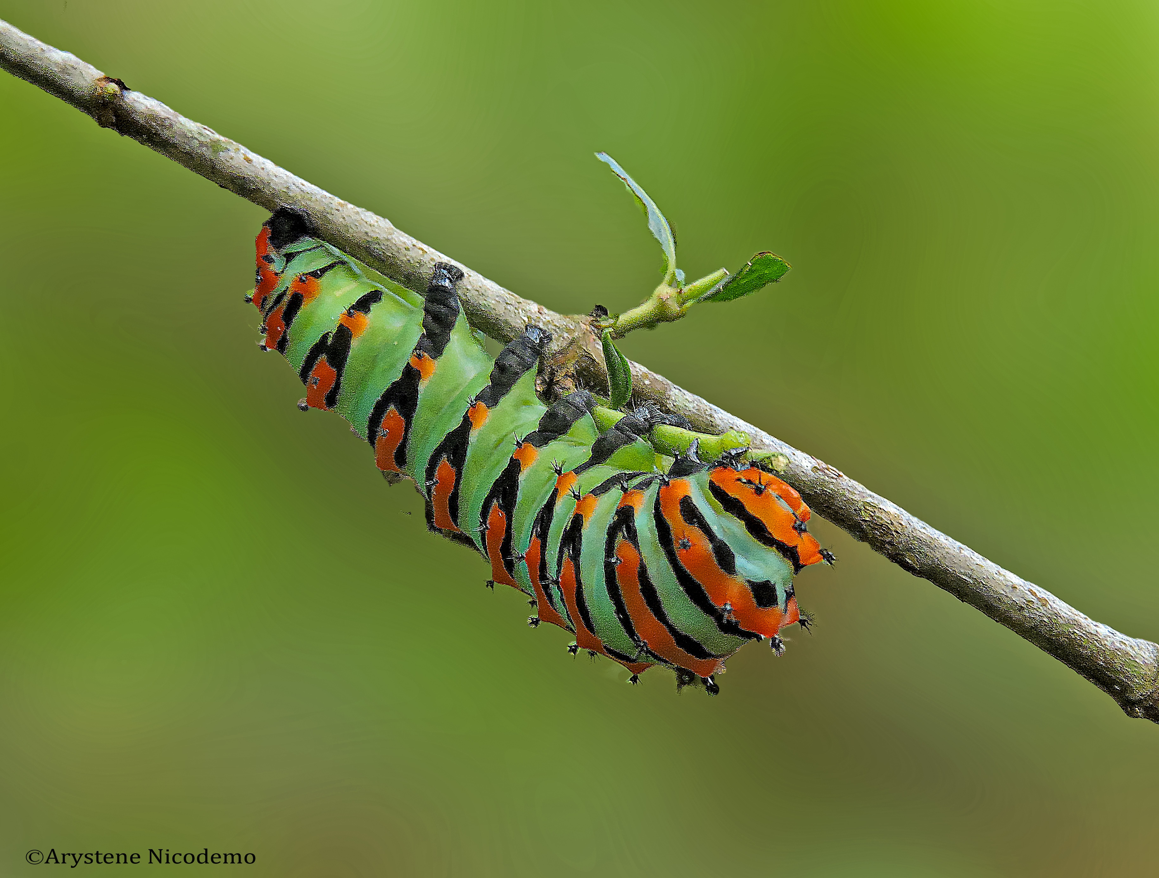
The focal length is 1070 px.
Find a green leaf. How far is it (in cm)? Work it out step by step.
Position in the image: (650, 213)
Endpoints: (605, 152), (676, 269)
Span in pixels = √((676 − 605)² + (269 − 152)²) = 137 px
Actual span ≈ 1.4 cm
Distance = focal length × actual span / span in pixels = 1070 × 1.4 / 137 = 10.9 cm
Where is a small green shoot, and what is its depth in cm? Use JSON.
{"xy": [617, 372], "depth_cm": 10.6}
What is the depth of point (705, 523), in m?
0.090
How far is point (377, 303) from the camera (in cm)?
11.9
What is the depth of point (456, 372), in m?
0.115
